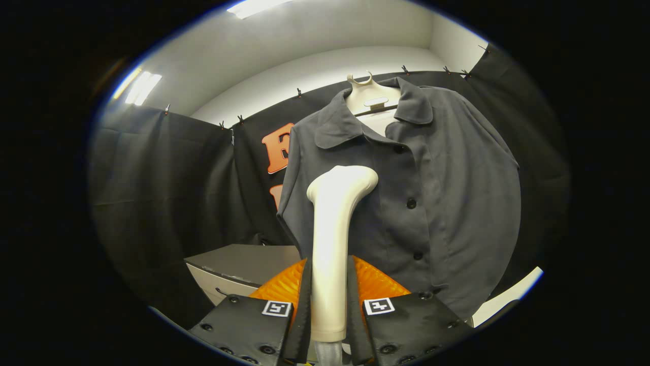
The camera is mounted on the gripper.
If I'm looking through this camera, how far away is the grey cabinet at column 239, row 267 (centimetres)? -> 41
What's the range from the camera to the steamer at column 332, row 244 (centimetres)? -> 13
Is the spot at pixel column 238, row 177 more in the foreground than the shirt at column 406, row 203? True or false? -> False.
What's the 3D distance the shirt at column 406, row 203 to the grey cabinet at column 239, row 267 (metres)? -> 0.50
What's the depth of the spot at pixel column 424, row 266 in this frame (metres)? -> 0.20
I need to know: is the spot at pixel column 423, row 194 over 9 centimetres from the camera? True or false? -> True.
